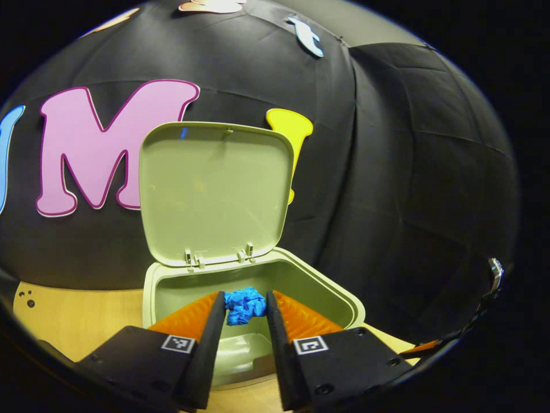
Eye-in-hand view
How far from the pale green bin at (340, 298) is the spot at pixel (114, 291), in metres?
The pale green bin at (340, 298) lies at a distance from the spot at pixel (114, 291) of about 0.619 m.
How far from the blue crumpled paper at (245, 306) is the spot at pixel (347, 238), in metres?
The blue crumpled paper at (245, 306) lies at a distance from the spot at pixel (347, 238) of about 0.726 m.
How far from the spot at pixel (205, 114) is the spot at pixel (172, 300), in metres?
The spot at pixel (205, 114) lies at a distance from the spot at pixel (172, 300) of about 0.400 m.
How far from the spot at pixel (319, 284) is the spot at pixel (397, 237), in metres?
The spot at pixel (319, 284) lies at a distance from the spot at pixel (397, 237) of about 0.610 m.
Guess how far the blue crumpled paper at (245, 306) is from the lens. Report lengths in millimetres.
The range from the camera to the blue crumpled paper at (245, 306) is 118 mm.
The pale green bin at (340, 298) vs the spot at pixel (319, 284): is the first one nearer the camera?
Yes
